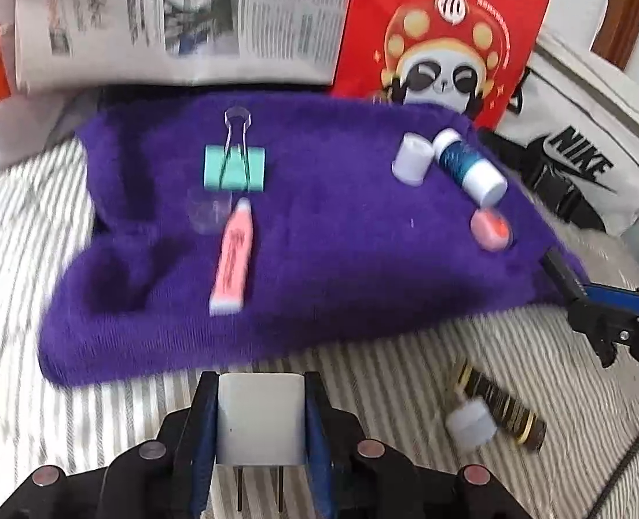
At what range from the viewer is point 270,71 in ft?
0.88

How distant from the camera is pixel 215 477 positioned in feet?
0.41

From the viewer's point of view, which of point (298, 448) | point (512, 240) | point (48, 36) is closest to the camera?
point (298, 448)

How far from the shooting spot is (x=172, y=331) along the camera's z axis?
130 millimetres

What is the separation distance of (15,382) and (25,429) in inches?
1.05

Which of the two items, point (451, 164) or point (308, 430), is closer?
point (308, 430)

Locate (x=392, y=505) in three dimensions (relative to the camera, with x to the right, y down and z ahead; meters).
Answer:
(0.017, 0.049, 0.059)

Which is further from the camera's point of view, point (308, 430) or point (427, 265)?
point (427, 265)

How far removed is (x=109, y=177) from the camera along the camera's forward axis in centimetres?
17.7

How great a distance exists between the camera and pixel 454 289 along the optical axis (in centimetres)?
22.4

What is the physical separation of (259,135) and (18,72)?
19.1 cm

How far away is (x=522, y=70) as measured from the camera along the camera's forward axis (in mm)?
327

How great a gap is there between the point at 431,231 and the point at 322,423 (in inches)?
7.75

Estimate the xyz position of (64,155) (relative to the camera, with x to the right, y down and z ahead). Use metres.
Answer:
(-0.210, -0.095, 0.235)

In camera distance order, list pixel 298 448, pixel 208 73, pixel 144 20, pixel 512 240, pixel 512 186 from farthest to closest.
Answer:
pixel 512 186 → pixel 512 240 → pixel 208 73 → pixel 144 20 → pixel 298 448

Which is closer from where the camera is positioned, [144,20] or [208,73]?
[144,20]

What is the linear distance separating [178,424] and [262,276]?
0.12 metres

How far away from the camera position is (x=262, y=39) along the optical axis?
25.1 cm

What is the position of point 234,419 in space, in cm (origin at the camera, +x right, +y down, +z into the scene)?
(-2.4, 4.6, 9.3)

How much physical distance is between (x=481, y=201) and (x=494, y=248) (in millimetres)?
50

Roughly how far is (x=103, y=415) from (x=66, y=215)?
0.15m

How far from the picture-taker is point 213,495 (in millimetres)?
121

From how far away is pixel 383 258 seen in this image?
225 mm
